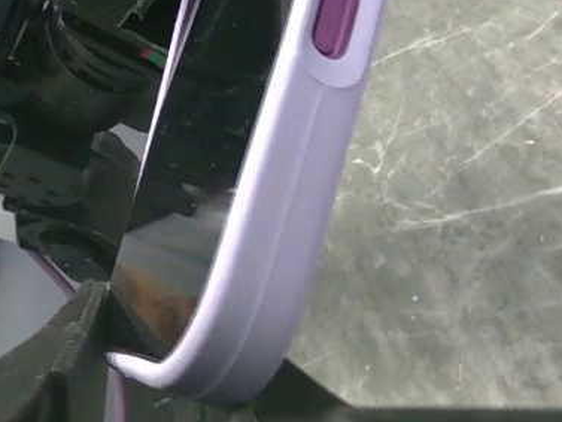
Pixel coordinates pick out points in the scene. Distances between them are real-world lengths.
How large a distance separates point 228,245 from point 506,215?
0.29 m

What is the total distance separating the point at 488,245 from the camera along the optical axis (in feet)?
1.12

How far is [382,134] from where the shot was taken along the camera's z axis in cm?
42.5

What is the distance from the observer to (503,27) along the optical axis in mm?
400

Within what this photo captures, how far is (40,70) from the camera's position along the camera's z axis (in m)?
0.26

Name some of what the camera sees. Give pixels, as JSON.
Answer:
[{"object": "phone", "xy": [197, 191]}]

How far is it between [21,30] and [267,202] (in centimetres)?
20.6

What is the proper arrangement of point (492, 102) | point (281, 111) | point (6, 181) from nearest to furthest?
point (281, 111) < point (6, 181) < point (492, 102)

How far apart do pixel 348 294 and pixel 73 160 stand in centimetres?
17.7

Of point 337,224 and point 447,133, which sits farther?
point 337,224

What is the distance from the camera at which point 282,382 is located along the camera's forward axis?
0.09m

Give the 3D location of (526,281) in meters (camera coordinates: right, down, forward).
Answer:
(0.113, 0.033, 0.320)

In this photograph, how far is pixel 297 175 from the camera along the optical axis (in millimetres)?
77

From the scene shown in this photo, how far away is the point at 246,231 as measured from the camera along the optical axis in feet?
0.24

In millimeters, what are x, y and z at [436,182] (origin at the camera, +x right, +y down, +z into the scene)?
(85, -16, 381)

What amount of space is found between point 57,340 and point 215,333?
40mm

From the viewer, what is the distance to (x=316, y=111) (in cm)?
7.9

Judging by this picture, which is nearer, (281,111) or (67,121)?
(281,111)
